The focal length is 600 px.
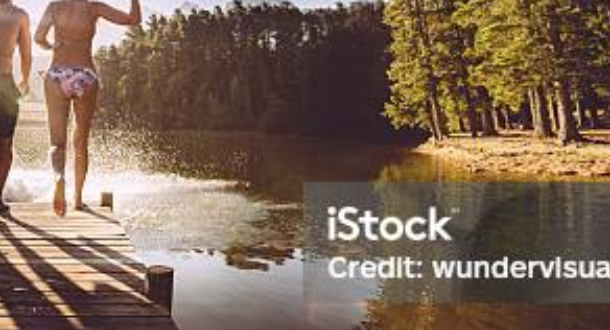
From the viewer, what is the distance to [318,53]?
6941 centimetres

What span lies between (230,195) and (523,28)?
14.5m

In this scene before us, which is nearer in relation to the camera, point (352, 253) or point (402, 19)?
point (352, 253)

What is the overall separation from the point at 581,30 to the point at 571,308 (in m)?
19.8

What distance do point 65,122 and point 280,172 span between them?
21805 mm

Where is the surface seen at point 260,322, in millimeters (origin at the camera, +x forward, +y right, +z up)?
(8359, -655, -2132)

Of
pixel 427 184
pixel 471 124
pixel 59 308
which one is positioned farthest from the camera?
pixel 471 124

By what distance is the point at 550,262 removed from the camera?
12.2 meters

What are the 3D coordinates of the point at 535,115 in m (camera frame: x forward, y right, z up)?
(32.05, 10.91, 2.50)

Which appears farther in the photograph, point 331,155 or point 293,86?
point 293,86

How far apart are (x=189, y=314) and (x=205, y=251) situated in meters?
3.70

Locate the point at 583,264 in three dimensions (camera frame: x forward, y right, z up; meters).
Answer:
(12.17, 4.86, -1.74)

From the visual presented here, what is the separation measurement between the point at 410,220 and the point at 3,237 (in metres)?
11.6

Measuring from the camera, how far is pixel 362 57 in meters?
66.5

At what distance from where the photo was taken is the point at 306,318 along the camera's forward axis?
868 centimetres

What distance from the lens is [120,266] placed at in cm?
595

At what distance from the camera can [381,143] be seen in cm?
5343

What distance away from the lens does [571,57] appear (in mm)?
26454

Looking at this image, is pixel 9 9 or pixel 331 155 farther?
pixel 331 155

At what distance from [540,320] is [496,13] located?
68.4 feet

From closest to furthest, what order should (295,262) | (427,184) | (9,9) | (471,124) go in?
(9,9) → (295,262) → (427,184) → (471,124)

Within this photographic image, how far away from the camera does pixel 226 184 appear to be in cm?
2403

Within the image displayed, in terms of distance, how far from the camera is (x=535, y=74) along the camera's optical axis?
26948 mm
